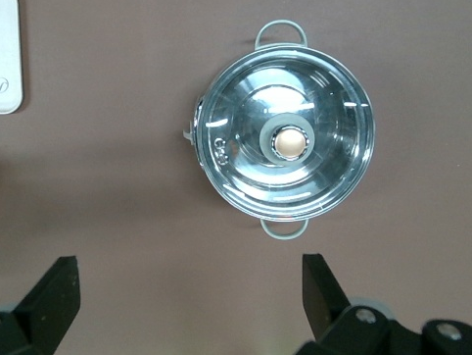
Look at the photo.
Is the lidded pot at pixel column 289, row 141 within 4 centimeters of the gripper's line of approach? Answer: no
I'd like the distance from the camera to the lidded pot. Give it in cm. Answer: Roughly 46.6 centimeters.
